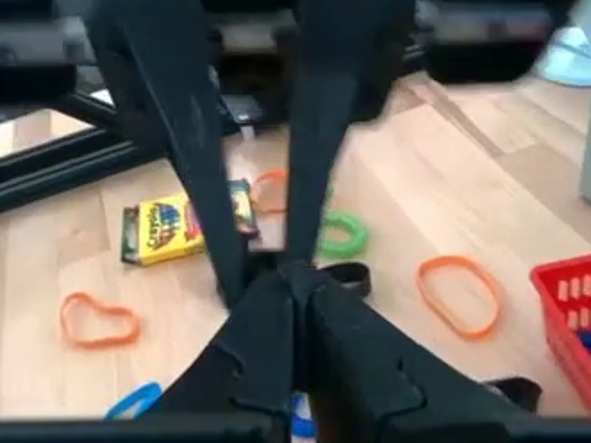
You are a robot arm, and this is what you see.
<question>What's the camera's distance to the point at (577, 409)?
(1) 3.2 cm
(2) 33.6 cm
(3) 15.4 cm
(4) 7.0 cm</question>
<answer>2</answer>
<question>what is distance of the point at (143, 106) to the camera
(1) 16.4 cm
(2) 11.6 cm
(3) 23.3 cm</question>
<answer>1</answer>
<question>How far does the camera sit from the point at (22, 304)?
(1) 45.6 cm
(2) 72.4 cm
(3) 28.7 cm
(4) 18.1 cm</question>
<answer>1</answer>
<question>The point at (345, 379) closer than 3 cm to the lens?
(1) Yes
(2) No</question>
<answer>2</answer>
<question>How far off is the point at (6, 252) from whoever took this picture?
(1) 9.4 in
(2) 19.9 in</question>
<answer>2</answer>
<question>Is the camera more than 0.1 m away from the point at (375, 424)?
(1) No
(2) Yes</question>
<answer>1</answer>
